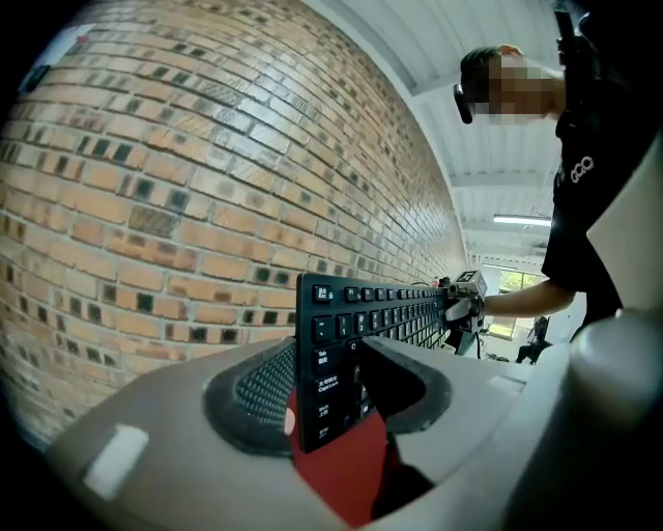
Operator: The point at (435, 317) and the point at (357, 160): which of them is farther from the lens?
1. the point at (357, 160) 2. the point at (435, 317)
Robot: 1
Operator: depth from camera for the point at (338, 142)
1. 506 mm 2. 979 mm 3. 262 mm 4. 135 mm
Robot: 1
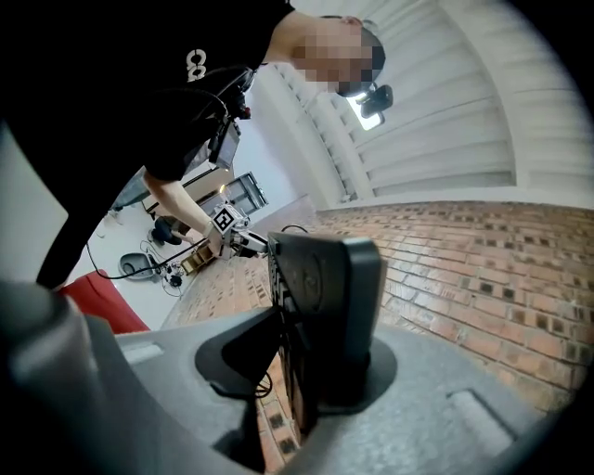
Operator: The point at (216, 298) and the point at (235, 250): which of them is farther from the lens?
1. the point at (216, 298) 2. the point at (235, 250)
Robot: 1
Operator: depth from camera for the point at (359, 216)
1. 1172 mm 2. 263 mm 3. 555 mm 4. 2471 mm
Robot: 1
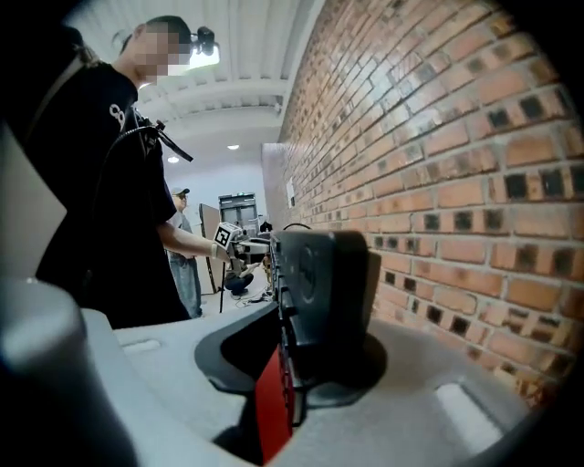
Operator: The point at (187, 212) and the point at (406, 137): which of them is farther from the lens?
1. the point at (187, 212) 2. the point at (406, 137)
Robot: 1
Operator: depth from camera for the point at (284, 209)
1. 1022 mm 2. 4295 mm 3. 8807 mm 4. 2095 mm
Robot: 4
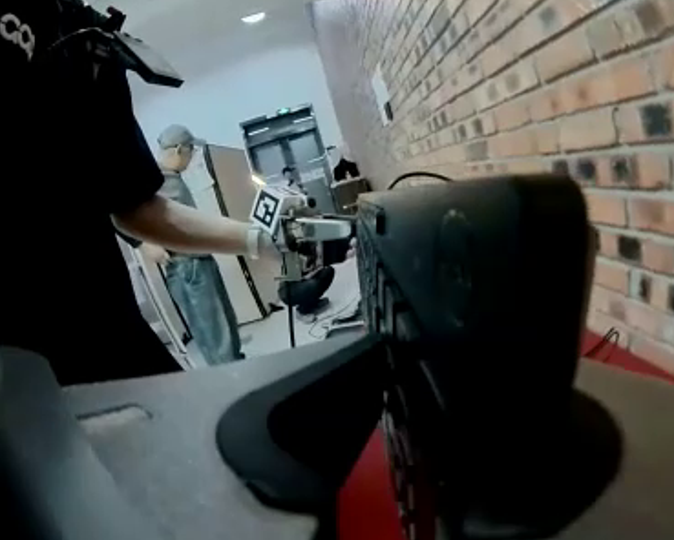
Operator: The point at (525, 72) and the point at (642, 276): which of them is farther from the lens?
1. the point at (525, 72) 2. the point at (642, 276)
Robot: 1
Operator: depth from camera for the point at (251, 283)
1. 2967 mm 2. 1403 mm
Robot: 1
